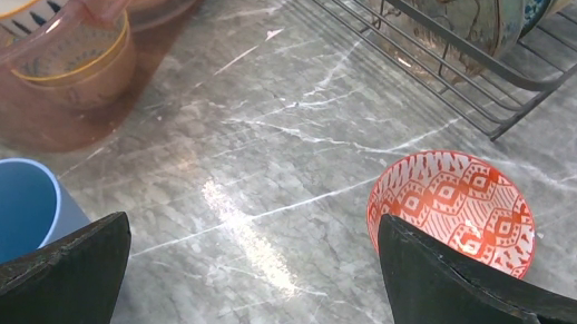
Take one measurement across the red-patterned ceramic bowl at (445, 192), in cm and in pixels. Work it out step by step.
Actual span ≈ 11.5 cm
Opposite edges: (372, 191), (533, 224)
Apparent span = sqrt((533 - 372)^2 + (224 - 191)^2) = 164 px
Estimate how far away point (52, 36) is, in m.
0.307
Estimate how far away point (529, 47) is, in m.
0.441
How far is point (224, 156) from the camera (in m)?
0.428
